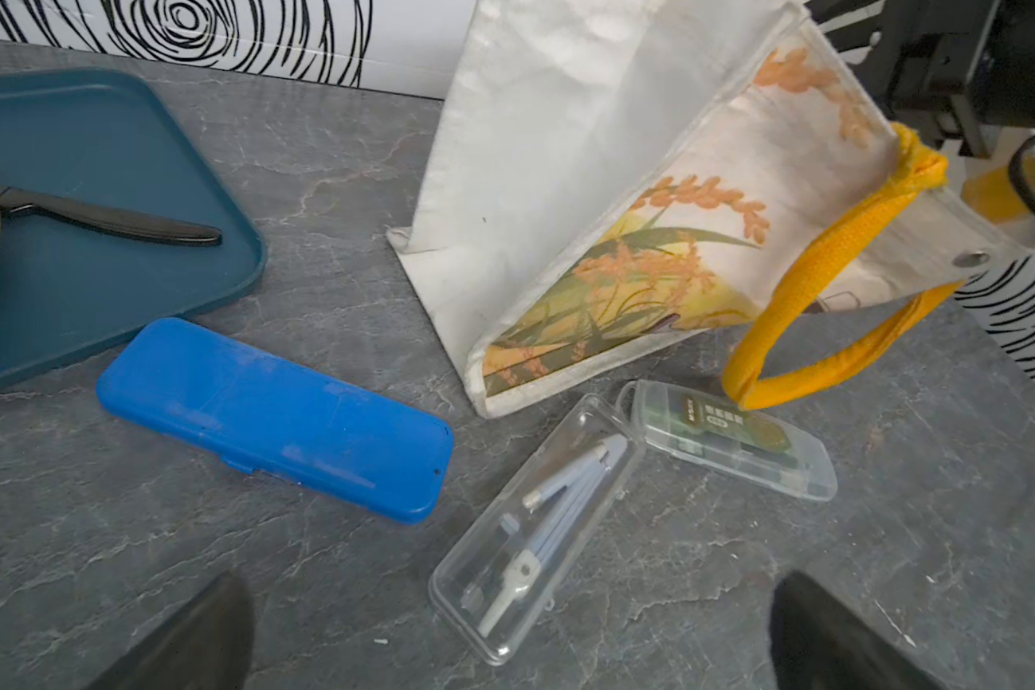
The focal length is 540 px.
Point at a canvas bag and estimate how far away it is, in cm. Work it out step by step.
Pixel: (582, 92)
Opposite edges: (449, 356), (810, 21)
Apparent size = sqrt((810 - 449)**2 + (356 - 21)**2) = 492 px
True size ~ 23.3 cm
Depth = focal length * true size / apparent size = 540 * 23.3 / 492 = 25.6 cm
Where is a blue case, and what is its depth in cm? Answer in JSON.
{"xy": [276, 418], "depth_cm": 24.9}
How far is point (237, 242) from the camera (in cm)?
32.4
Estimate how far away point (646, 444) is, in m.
0.314
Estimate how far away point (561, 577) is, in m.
0.249
